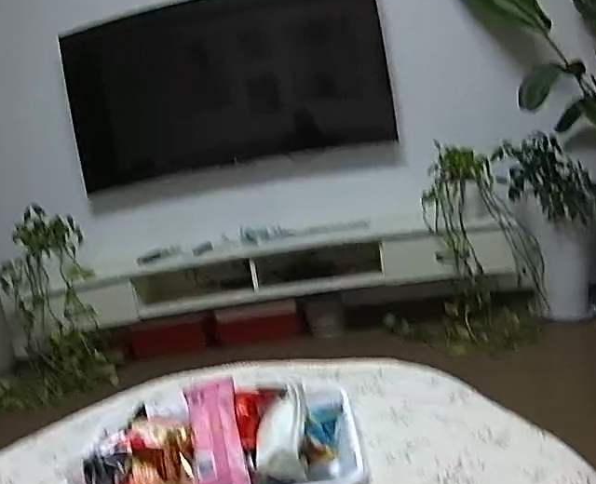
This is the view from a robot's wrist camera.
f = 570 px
### depth check: the spot at (353, 370) vs the spot at (295, 242), which is farther
The spot at (295, 242), it's more distant.

### For the log: distance between the spot at (353, 370) and the spot at (526, 248)? (in centimetres)
About 166 cm, straight-line.

### Please tell me the depth of the spot at (417, 151) as seen from the camera. (in centimetres)
Its depth is about 238 cm.

### Tell me the distance from the viewpoint to the spot at (3, 410). (in centimetres)
It's roughly 206 cm from the lens.

### Could you estimate how far the spot at (238, 301) is from the camera? (in centimetres)
Close to 225 cm.

### What is the depth value of the spot at (526, 248)? (in centimetres)
I'd say 212 cm.

